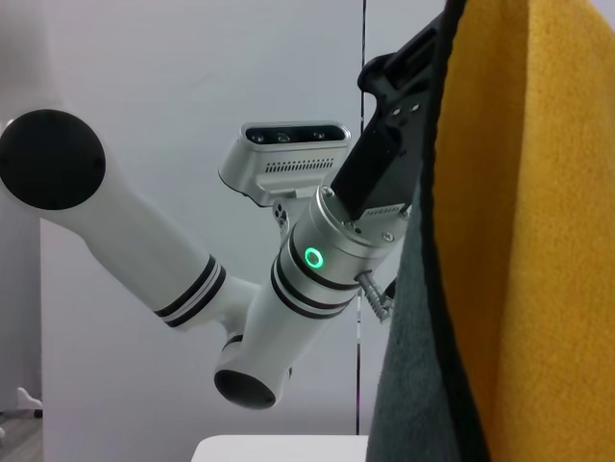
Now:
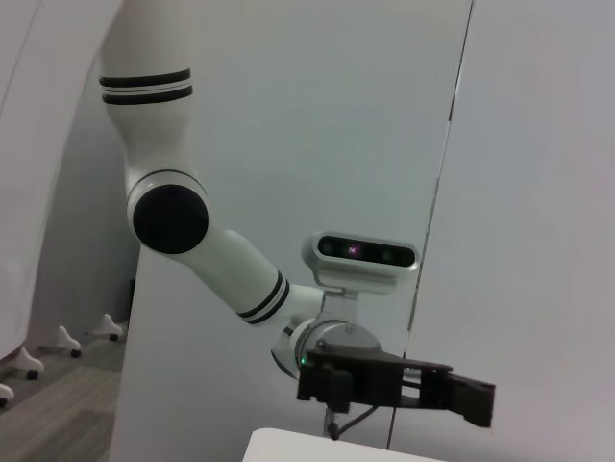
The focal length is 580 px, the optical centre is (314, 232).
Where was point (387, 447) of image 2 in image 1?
[357, 433]
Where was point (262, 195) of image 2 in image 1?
[170, 173]
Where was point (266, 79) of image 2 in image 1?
[153, 42]
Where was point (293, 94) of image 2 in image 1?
[186, 55]
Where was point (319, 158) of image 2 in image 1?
[227, 121]
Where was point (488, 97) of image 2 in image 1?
[401, 27]
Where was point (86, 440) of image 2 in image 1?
out of view
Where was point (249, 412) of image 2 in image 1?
[196, 423]
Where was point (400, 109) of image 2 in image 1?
[307, 54]
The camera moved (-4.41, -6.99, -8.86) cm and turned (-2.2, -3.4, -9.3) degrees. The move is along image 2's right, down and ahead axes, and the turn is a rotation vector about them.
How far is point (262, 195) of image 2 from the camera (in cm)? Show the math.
In image 1: (170, 173)
Lens distortion: small
Corrected for the turn = (170, 173) rotated by (2.2, 3.4, 9.3) degrees = (218, 132)
Shift in y = 132 - 195 = -63 px
Pixels from centre = 132 - 232 = -100 px
Depth = (focal length * move down - pixels from centre * move ahead) / shift = (580 * (-6.99) - (-100) * (-8.86)) / (-63) = (-4054.2 - 886) / (-63) = -4940.2 / (-63) = 78.4 cm
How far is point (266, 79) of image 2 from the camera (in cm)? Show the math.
In image 1: (153, 42)
Lens distortion: small
Corrected for the turn = (153, 42) rotated by (2.2, 3.4, 9.3) degrees = (222, -1)
Shift in y = -1 - 79 = -80 px
Pixels from centre = -1 - 232 = -233 px
Depth = (focal length * move down - pixels from centre * move ahead) / shift = (580 * (-6.99) - (-233) * (-8.86)) / (-80) = (-4054.2 - 2064.38) / (-80) = -6118.58 / (-80) = 76.5 cm
